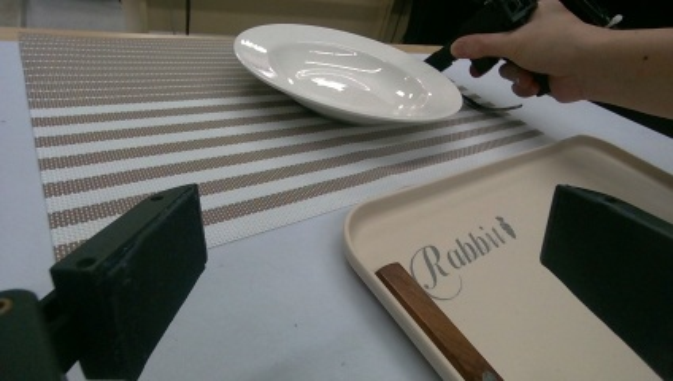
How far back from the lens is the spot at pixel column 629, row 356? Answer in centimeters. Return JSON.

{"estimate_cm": 17.3}

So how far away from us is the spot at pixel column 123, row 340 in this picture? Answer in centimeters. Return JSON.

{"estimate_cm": 6.0}

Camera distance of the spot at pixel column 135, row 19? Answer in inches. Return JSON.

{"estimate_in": 56.0}

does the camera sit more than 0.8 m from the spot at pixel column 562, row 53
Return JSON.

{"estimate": false}

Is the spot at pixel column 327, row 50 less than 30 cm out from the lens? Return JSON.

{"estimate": false}

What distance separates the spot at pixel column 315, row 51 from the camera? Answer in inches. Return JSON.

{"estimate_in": 14.7}

